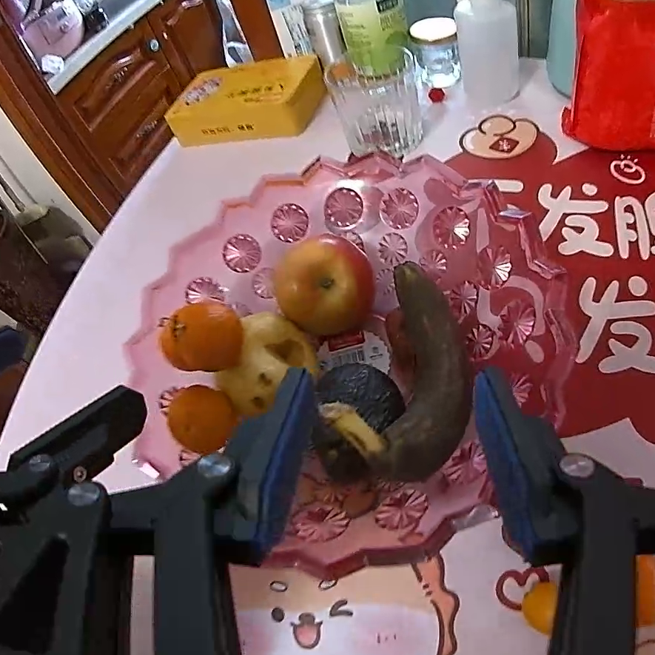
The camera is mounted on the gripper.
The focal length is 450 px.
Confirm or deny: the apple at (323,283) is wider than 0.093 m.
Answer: No.
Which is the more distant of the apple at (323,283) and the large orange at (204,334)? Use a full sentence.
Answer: For the apple at (323,283) versus the large orange at (204,334), the deeper object is the apple.
